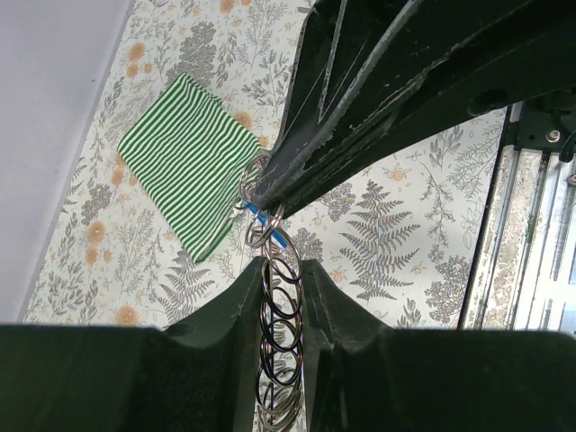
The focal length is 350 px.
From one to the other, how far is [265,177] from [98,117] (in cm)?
68.6

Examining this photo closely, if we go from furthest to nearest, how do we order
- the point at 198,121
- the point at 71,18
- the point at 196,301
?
the point at 71,18 → the point at 198,121 → the point at 196,301

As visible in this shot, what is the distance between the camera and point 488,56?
3.39 inches

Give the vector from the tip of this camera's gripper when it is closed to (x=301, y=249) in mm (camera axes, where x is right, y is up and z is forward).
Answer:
(20, -21, 334)

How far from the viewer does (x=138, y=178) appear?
1.974 ft

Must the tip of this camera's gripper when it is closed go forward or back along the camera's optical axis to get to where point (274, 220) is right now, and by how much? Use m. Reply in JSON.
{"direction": "back", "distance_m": 0.022}

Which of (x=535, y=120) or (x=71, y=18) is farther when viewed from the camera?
(x=71, y=18)

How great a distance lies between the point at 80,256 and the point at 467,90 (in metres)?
0.687

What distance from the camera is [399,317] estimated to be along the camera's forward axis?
16.73 inches

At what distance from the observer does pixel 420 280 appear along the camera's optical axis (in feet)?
1.393

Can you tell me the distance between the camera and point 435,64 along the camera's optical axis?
0.089 m

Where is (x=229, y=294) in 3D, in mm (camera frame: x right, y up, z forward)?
(-17, -21, 98)

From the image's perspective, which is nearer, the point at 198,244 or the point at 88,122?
the point at 198,244

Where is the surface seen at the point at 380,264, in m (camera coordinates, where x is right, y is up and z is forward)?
(0.114, -0.055, 0.444)

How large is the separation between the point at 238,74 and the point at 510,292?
503 millimetres

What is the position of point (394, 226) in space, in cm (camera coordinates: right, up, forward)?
(13.3, -0.7, 44.7)

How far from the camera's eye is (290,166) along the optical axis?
0.116m

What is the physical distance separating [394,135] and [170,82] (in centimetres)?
62.1

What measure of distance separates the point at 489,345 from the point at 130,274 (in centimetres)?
61.9

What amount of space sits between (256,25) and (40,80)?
39.8 cm

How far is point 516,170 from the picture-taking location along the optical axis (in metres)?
0.412

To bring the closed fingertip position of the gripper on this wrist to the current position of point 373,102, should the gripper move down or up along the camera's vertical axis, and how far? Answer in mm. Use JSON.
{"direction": "up", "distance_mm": 52}

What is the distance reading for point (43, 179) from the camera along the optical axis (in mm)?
658

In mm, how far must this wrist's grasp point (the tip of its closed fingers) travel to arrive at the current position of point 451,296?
332

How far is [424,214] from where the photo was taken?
17.23 inches

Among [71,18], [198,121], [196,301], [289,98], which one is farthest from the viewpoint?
[71,18]
